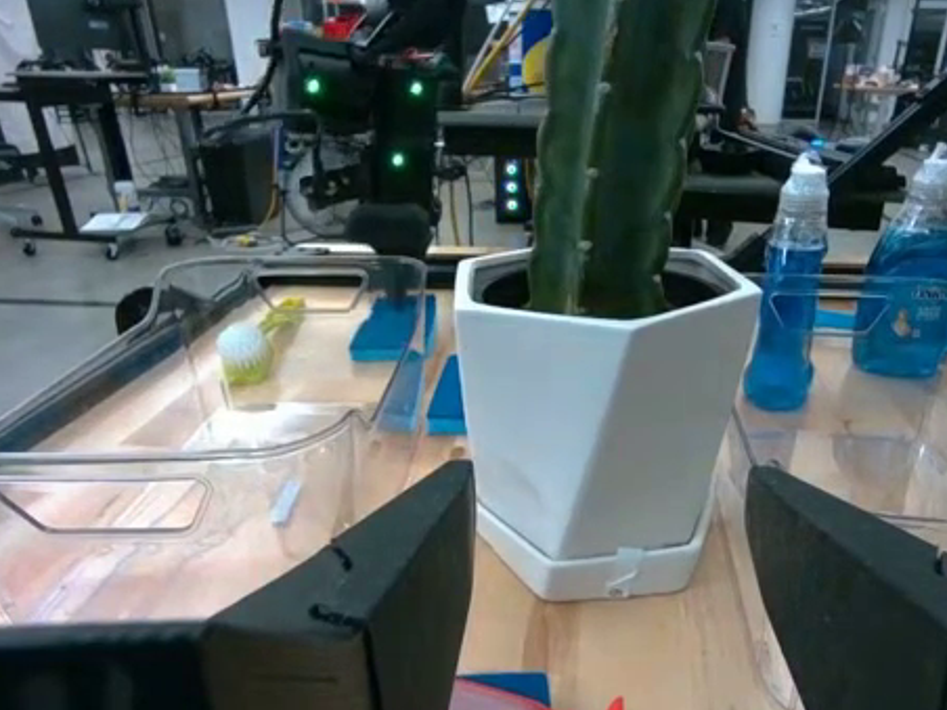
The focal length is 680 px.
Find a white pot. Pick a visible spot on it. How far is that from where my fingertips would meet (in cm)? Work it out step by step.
Where the fingertips would meet: at (619, 491), depth ≈ 11.0 cm
White pot: at (596, 392), depth ≈ 27.3 cm
Ahead = object depth − fingertip depth = 27.3 − 11.0 = 16.3 cm
Right of the fingertips ≈ 0.6 cm
Down from the fingertips ≈ -1.1 cm
Distance = √(ahead² + right² + down²) = √(16.3² + 0.6² + (-1.1)²) = 16.3 cm
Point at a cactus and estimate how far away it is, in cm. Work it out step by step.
Pixel: (623, 95)
Opposite edges: (538, 142), (686, 158)
Size in pixels = √((686 − 538)² + (158 − 142)²) = 149 px
Real size ≈ 5.9 cm
Distance = focal length × real size / size in pixels = 680 × 5.9 / 149 = 26.9 cm
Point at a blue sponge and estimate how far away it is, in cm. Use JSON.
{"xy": [380, 338], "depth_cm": 57.7}
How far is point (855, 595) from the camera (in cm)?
7.5
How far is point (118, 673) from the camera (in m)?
0.036
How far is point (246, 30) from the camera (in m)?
3.773
